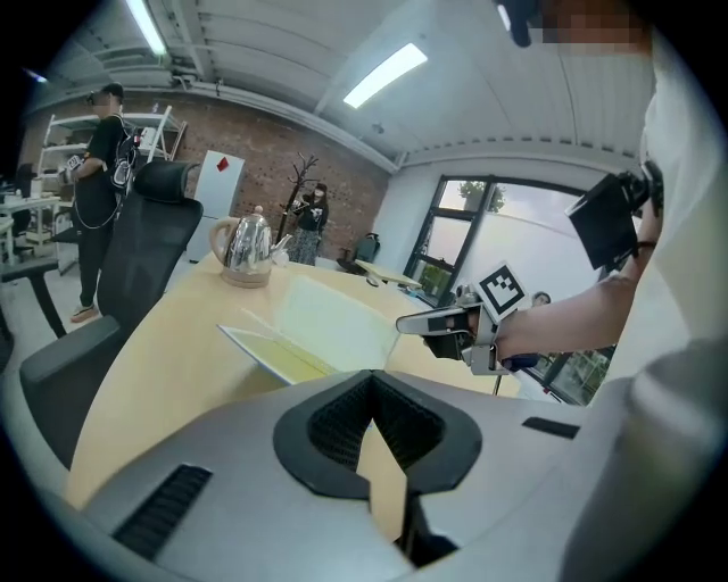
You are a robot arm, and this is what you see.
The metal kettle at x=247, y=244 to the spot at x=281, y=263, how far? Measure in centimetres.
30.6 cm
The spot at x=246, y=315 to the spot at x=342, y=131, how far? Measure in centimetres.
338.9 cm
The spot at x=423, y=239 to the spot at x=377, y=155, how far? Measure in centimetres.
186.4 cm
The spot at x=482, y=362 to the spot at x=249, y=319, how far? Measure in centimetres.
44.6 cm
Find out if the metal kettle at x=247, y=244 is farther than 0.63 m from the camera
nope
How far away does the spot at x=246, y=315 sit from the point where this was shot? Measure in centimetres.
34.5 cm
